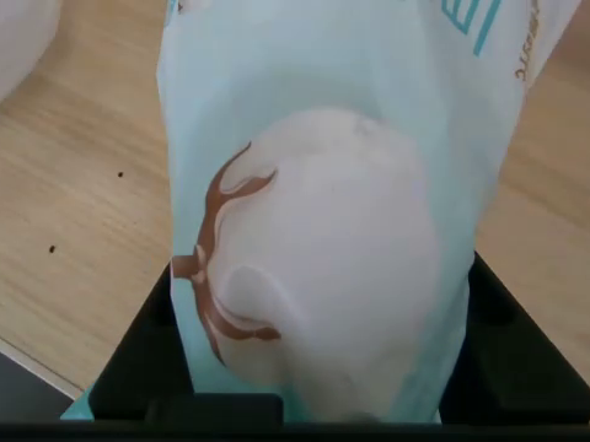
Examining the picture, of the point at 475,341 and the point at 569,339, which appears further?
the point at 569,339

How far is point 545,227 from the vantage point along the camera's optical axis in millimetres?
253

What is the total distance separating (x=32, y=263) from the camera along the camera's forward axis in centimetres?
20.6

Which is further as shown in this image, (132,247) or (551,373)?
(132,247)

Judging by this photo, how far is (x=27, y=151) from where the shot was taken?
236mm

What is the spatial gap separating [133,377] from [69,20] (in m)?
0.31

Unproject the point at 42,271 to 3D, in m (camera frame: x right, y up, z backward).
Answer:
(-0.129, -0.026, -0.204)

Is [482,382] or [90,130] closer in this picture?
[482,382]

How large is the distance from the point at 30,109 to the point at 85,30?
79 mm

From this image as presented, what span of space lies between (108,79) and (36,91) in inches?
1.76

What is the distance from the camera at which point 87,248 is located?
0.695 feet

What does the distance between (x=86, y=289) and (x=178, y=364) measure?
152 mm

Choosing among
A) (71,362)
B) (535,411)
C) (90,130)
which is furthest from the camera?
(90,130)

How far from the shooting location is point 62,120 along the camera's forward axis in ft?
0.81

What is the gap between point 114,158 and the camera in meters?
0.24

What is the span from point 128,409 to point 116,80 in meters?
0.26

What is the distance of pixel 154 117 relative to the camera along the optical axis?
25.7cm

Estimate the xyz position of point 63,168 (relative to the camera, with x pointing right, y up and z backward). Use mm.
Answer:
(-135, 30, -233)

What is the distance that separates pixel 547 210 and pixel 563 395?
226 mm

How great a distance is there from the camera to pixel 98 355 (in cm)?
18.9

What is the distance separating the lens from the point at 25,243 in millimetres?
210

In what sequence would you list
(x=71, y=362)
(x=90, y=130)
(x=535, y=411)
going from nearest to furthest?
(x=535, y=411)
(x=71, y=362)
(x=90, y=130)

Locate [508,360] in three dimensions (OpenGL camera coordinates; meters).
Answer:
(0.039, -0.026, -0.074)
